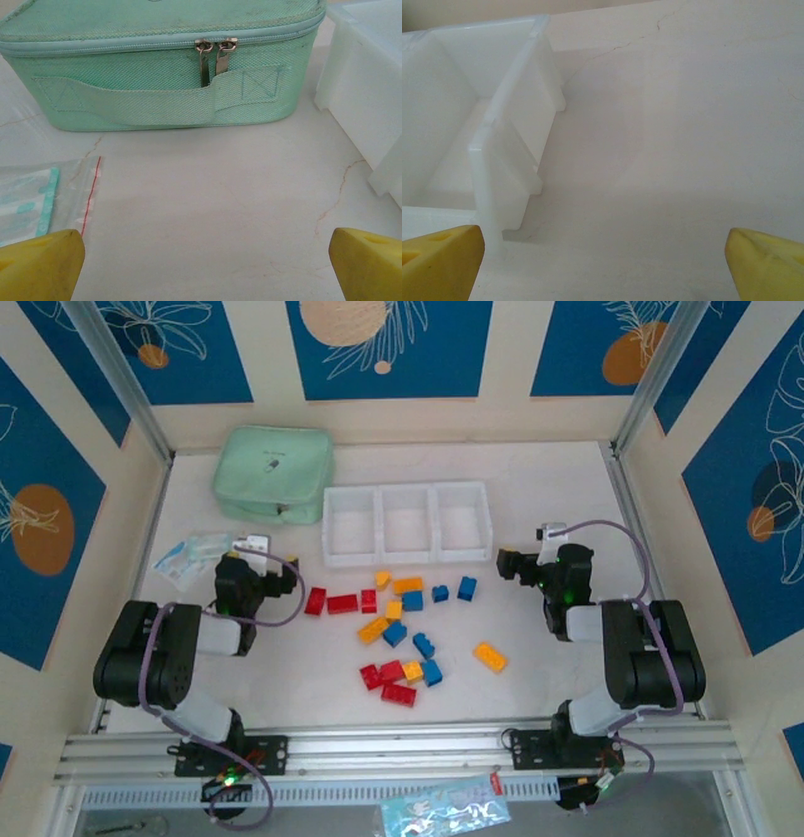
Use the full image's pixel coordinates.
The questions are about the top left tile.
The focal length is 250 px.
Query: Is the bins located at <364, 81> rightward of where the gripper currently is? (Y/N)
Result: Y.
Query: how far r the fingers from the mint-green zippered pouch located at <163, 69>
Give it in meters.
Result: ~0.122 meters.
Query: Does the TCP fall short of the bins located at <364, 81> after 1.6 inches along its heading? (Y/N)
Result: Y.
